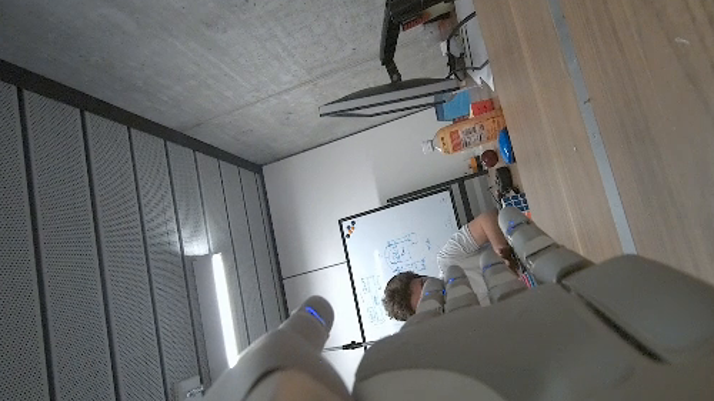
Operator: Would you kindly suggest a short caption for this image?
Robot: Robot hand beside a cluttered desk
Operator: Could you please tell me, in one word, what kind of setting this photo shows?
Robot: Office
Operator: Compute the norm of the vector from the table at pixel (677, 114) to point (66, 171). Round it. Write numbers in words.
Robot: one hundred eighty-one centimetres
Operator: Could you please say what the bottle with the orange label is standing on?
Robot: The bottle is standing on the wooden table.
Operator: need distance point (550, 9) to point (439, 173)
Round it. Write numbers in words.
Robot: two hundred four centimetres
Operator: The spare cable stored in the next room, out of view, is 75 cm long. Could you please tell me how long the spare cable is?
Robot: The spare cable is 75 cm long.
